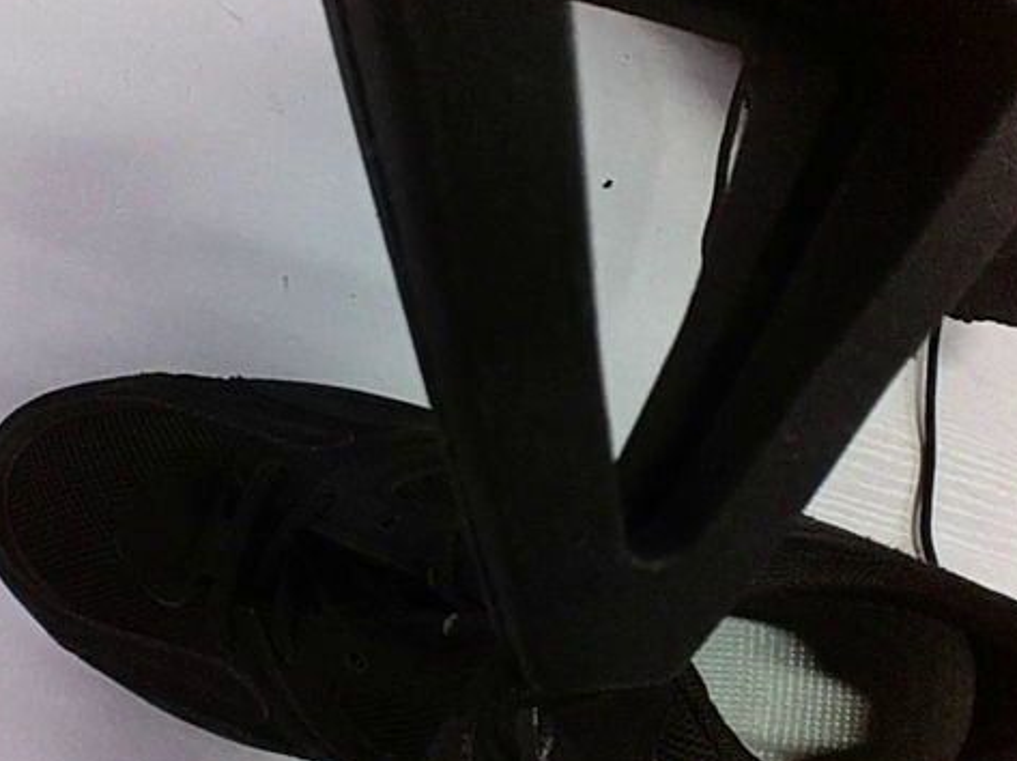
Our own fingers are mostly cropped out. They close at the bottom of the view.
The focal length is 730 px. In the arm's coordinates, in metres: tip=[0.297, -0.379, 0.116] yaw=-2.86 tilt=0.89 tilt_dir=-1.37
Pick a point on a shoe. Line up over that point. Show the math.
Shoe: at (235, 544)
Spot straight below the gripper: (513, 735)
Gap right in the image ~ -0.051 m
Gap up in the image ~ 0.032 m
Image right, in the arm's axes = (cos(yaw), sin(yaw)) = (cos(-2.86), sin(-2.86)) = (-0.961, -0.278)
Image up, in the arm's axes = (-sin(yaw), cos(yaw)) = (0.278, -0.961)
Move = gap right * image right + gap up * image up = -0.051 * (-0.961, -0.278) + 0.032 * (0.278, -0.961) = (0.058, -0.017) m
New position = tip + move = (0.297, -0.379) + (0.058, -0.017) = (0.355, -0.396) m
Length of the move = sqrt(0.058**2 + (-0.017)**2) = 0.060 m
Already lined up (within 0.02 m)? 0.060 >= 0.02, so no
